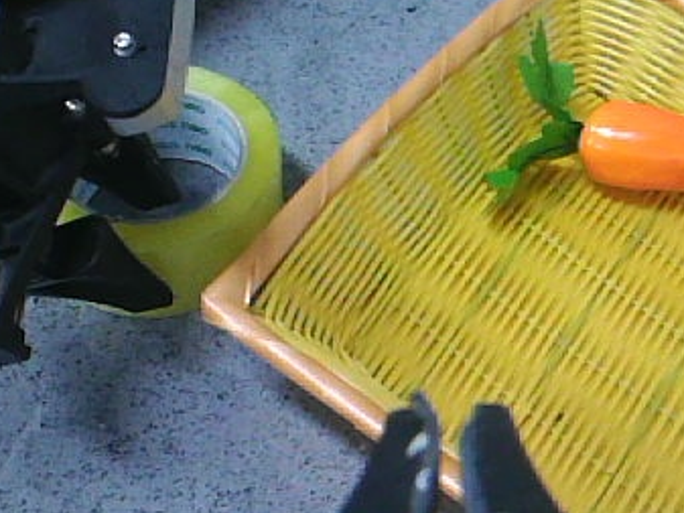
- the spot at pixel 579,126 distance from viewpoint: 0.461 meters.
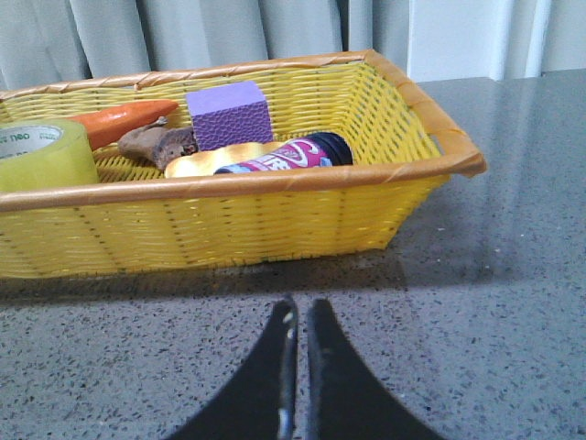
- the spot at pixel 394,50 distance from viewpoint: 0.621 meters.
